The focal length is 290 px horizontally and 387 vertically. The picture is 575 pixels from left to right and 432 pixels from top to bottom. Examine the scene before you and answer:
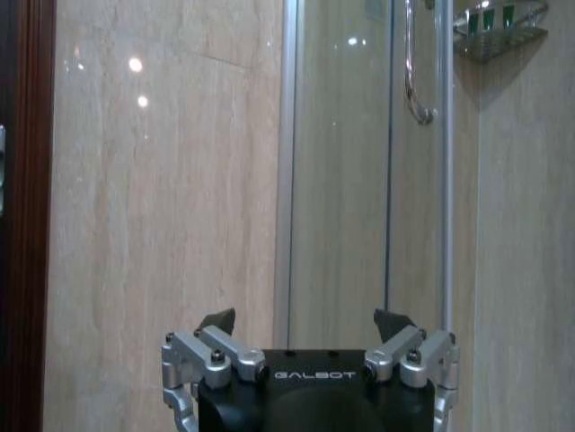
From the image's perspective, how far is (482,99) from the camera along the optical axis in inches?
45.75

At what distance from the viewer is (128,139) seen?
658mm

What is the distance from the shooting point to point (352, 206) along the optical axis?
554 millimetres

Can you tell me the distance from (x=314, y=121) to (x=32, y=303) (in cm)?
68.1

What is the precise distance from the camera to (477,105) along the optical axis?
3.832ft

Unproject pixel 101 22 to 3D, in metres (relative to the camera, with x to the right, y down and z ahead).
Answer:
(-0.413, -0.322, 0.638)

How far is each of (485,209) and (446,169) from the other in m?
0.91

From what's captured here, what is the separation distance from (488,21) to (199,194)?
1.10 m

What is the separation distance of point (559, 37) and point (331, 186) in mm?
947

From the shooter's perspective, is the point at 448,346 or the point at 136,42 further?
the point at 136,42

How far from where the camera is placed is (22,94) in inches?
22.42

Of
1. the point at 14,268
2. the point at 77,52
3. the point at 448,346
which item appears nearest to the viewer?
the point at 448,346

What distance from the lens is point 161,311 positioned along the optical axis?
26.96 inches

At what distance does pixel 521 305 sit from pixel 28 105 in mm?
1444

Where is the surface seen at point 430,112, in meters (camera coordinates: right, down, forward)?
(0.210, -0.117, 0.430)

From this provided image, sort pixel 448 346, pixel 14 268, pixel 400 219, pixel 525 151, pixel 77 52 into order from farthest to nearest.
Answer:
1. pixel 525 151
2. pixel 77 52
3. pixel 14 268
4. pixel 400 219
5. pixel 448 346

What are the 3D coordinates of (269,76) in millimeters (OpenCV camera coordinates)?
(-55, -290, 796)

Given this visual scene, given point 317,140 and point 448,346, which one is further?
point 317,140

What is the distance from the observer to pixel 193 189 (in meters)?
0.71

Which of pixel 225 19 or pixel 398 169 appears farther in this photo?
pixel 225 19

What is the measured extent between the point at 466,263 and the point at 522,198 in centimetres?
25.0

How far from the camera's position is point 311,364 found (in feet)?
0.44

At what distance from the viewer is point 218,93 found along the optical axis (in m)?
0.74
